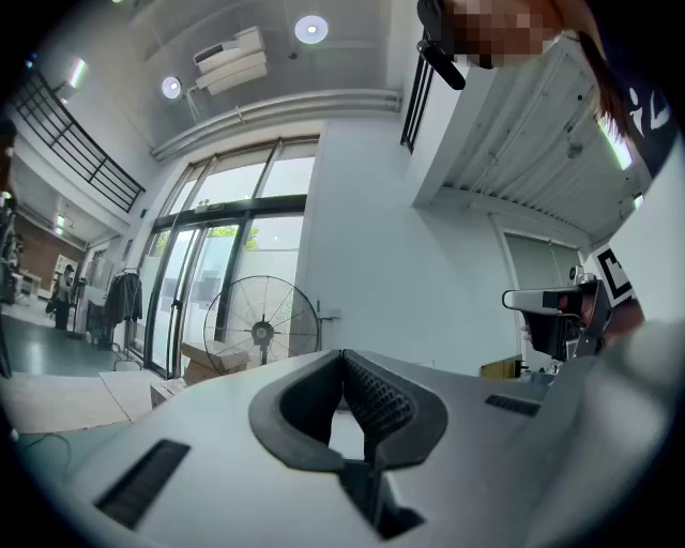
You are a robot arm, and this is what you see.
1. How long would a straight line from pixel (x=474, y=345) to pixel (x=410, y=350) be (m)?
0.727
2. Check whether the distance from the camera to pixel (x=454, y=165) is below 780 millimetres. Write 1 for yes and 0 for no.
0
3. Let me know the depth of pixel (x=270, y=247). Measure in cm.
200.2
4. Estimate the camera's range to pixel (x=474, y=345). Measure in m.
1.272
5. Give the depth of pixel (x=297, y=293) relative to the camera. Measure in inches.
56.1
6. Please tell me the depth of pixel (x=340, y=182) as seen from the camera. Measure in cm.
189.3
